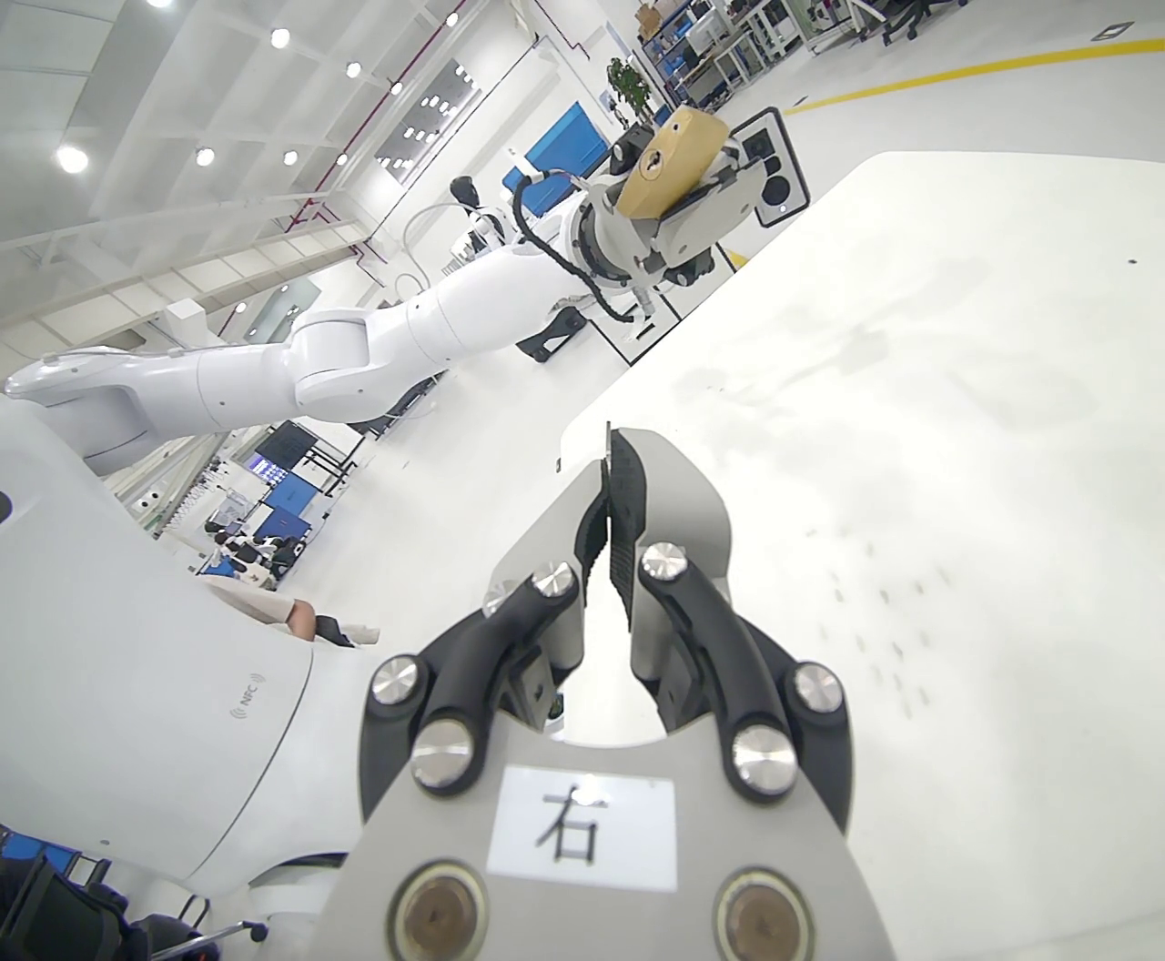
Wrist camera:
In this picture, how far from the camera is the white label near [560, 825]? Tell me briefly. The camera sees the white label near [560, 825] at a depth of 0.052 meters.
